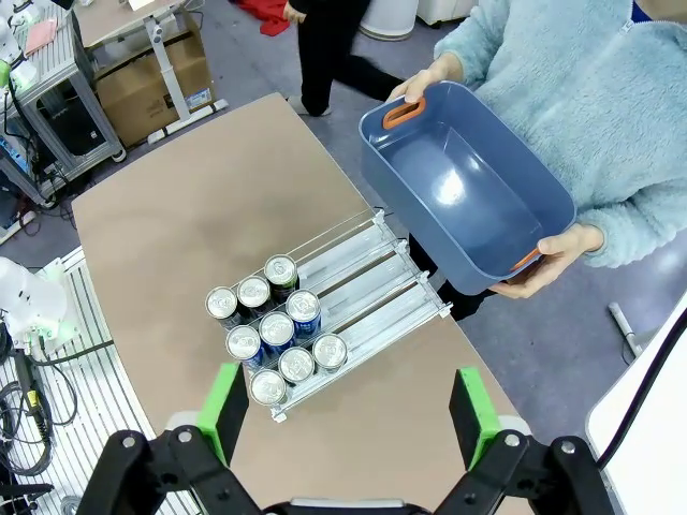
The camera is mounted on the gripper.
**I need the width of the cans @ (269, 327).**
5.1 centimeters

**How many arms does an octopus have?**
An octopus has eight arms.

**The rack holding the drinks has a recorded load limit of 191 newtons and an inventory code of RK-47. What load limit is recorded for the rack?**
191 newtons

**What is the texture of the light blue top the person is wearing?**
It looks soft and fluffy, like fleece.

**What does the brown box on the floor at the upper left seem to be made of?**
It seems to be made of cardboard.

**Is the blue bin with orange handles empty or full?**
Empty

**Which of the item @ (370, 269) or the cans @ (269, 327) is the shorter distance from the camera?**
The cans

